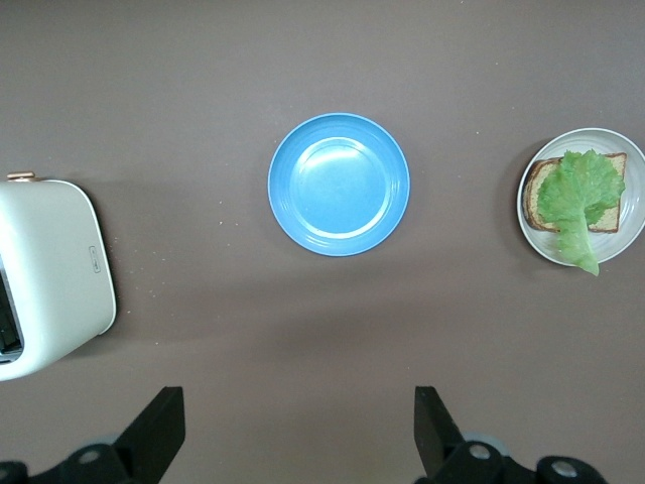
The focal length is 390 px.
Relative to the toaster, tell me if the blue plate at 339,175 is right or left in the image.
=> Right.
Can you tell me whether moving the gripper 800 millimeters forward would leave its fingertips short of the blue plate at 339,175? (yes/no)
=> No.
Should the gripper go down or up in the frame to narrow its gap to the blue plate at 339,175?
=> Up.
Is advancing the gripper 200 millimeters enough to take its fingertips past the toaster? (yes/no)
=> No.
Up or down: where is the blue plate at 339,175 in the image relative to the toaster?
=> Up.
